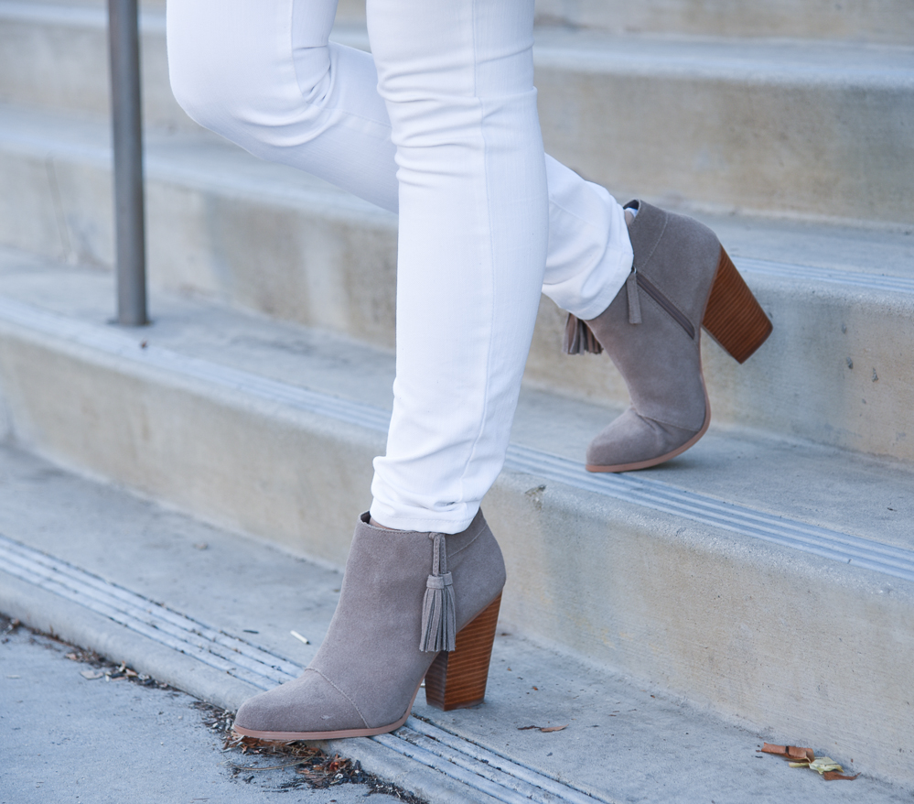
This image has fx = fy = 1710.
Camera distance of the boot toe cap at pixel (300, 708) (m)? ~1.447 m.
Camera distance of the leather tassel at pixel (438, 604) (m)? ~1.430 m.
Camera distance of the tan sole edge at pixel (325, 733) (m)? ~1.455 m.
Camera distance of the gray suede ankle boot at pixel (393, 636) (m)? ~1.442 m.
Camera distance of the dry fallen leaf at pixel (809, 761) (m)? ~1.432 m.
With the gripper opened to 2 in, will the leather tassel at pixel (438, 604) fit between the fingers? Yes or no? Yes.
